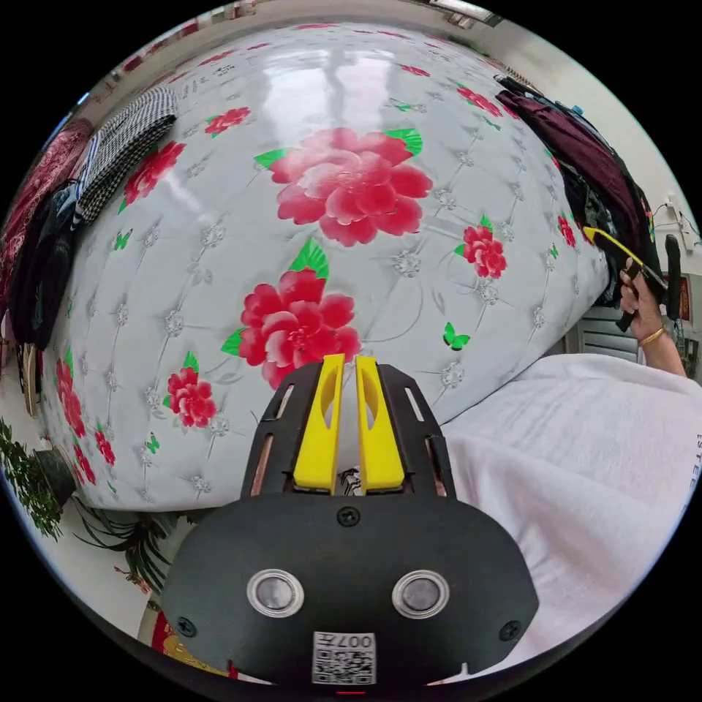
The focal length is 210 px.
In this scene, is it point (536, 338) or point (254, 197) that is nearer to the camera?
point (254, 197)

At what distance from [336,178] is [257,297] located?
0.17 meters

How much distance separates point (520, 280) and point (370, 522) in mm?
340

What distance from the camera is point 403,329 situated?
0.715 feet

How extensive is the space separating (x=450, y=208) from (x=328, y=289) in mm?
194

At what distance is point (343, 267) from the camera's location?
20.4 cm

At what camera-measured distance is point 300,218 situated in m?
0.19

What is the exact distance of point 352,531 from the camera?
1.69 inches

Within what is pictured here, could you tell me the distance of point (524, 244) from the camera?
226 mm

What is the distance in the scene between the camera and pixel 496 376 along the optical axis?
0.790ft

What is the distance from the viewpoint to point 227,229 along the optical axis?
0.18 metres

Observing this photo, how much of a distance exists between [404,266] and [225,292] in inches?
7.84

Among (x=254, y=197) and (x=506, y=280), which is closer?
(x=254, y=197)

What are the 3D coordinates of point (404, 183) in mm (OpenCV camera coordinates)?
(62, -213, 195)

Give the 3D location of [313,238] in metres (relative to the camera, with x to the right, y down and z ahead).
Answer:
(-0.043, -0.126, 0.196)

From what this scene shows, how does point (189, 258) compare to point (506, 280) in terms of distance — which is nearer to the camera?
point (189, 258)

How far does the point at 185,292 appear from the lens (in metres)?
0.19

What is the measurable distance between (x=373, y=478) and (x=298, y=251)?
0.700 ft

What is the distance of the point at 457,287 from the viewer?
0.720 ft

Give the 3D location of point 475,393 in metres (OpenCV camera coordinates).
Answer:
(0.159, 0.049, 0.238)

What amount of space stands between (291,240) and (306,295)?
64mm
